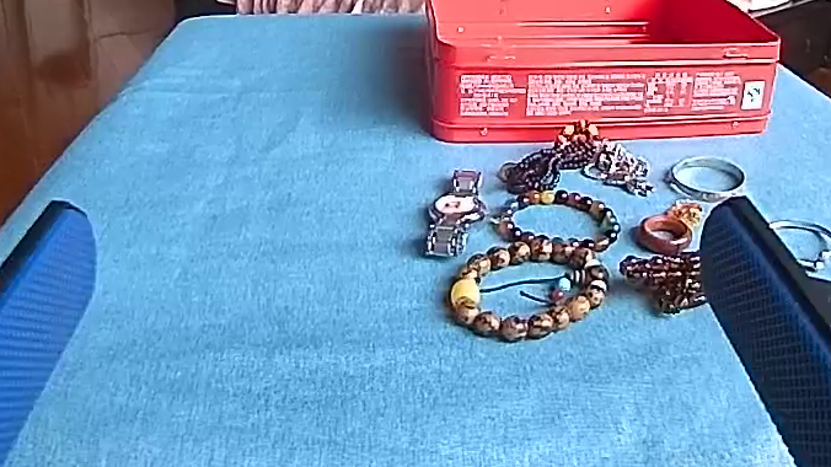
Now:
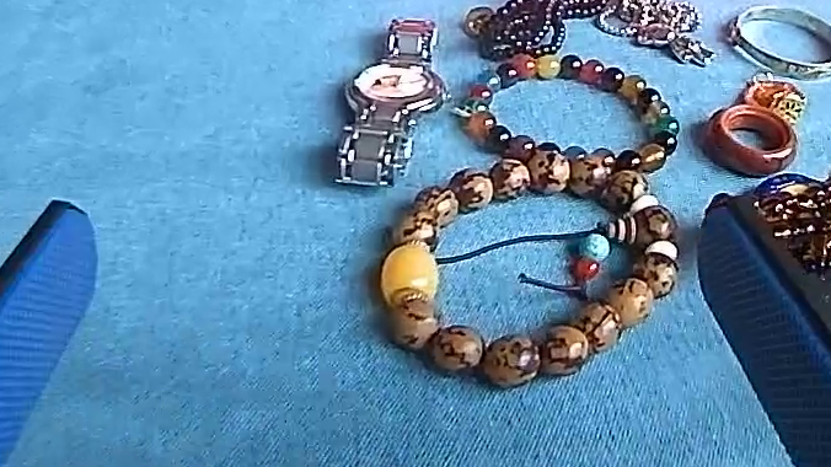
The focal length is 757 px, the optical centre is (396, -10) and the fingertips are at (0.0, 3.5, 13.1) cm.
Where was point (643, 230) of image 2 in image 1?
[588, 276]
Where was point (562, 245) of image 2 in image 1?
[546, 283]
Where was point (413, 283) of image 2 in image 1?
[466, 295]
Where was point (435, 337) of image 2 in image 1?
[477, 317]
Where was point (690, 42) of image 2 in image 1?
[639, 182]
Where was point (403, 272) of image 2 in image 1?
[461, 291]
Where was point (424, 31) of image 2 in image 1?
[474, 177]
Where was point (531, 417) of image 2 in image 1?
[525, 355]
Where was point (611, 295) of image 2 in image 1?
[568, 303]
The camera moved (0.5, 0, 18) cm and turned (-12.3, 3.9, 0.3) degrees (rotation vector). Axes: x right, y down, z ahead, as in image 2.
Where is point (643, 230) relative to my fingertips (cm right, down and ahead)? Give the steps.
Same point in image 1: (588, 276)
Lens distortion: too large to triangulate
Depth ~ 17.6 cm
Right of the camera ~ 6.2 cm
Down from the camera ~ 6.0 cm
Offset = (right, down, depth) - fingertips = (6.2, 6.0, 17.6) - (0.0, 3.5, 13.1) = (6.2, 2.5, 4.5) cm
Is that point where the fingertips would close? no
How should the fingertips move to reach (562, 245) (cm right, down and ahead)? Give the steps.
Same point in image 1: (546, 283)
Lens distortion: too large to triangulate
Depth ~ 18.1 cm
Right of the camera ~ 4.2 cm
Down from the camera ~ 6.5 cm
Offset = (right, down, depth) - fingertips = (4.2, 6.5, 18.1) - (0.0, 3.5, 13.1) = (4.2, 3.0, 5.0) cm
Is that point where the fingertips would close? no
